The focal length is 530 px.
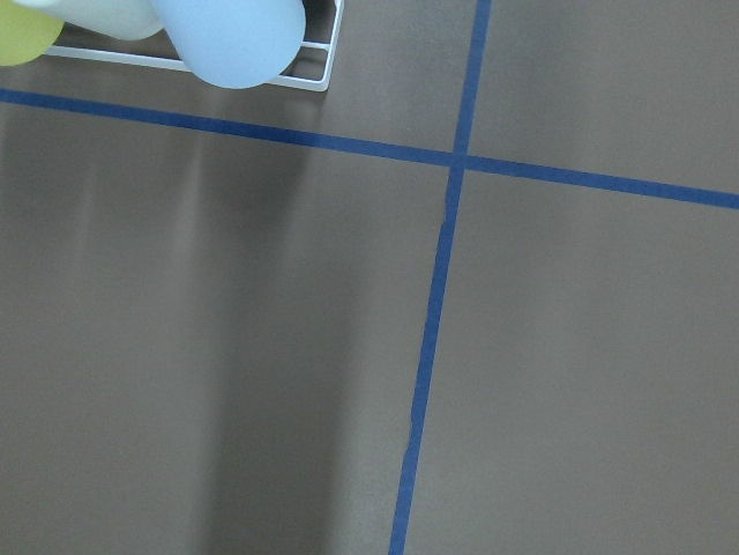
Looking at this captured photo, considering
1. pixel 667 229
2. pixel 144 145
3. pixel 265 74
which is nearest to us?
pixel 265 74

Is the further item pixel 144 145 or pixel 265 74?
pixel 144 145

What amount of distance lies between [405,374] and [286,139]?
184mm

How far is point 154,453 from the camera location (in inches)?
14.61

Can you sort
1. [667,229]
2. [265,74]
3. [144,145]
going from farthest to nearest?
[144,145] > [667,229] > [265,74]

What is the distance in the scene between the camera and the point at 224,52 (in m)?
0.271

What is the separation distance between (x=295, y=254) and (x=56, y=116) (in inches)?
8.02

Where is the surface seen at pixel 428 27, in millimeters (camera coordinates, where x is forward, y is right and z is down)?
(375, 41, -174)

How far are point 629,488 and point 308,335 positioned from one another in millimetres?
237

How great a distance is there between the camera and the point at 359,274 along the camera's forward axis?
14.53 inches

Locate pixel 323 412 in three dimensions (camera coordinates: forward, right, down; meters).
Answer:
(0.366, -0.032, 0.094)

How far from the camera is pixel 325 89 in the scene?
1.228ft

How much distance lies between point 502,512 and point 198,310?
9.80 inches

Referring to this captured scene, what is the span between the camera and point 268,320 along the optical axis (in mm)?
371

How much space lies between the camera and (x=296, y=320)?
370 mm

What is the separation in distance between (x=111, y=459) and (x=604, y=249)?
0.370 meters

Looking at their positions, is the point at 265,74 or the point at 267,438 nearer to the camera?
the point at 265,74

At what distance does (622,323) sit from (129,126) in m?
0.370

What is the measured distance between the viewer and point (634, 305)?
1.174 feet

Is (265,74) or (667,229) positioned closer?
(265,74)

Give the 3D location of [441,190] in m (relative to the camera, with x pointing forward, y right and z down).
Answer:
(0.369, 0.049, -0.059)

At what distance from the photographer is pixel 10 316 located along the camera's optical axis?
38.1cm

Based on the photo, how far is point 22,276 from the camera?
38.3 cm
